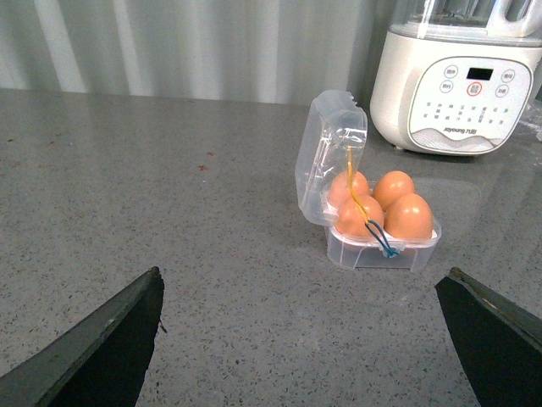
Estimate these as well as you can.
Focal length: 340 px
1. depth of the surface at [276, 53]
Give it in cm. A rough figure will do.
71 cm
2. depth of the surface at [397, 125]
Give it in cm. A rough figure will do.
52 cm
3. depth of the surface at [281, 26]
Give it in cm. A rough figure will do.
68 cm
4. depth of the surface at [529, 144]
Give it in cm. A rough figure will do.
61 cm
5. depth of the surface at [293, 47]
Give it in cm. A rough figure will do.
70 cm
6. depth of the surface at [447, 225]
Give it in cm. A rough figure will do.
38 cm
